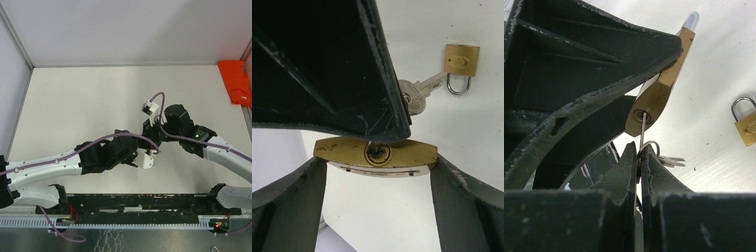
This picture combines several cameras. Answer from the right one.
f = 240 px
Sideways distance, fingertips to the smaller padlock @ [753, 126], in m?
I'd say 0.130 meters right.
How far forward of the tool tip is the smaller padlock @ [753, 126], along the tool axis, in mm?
Looks like 86 millimeters.
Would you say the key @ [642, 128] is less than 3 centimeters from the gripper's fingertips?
Yes
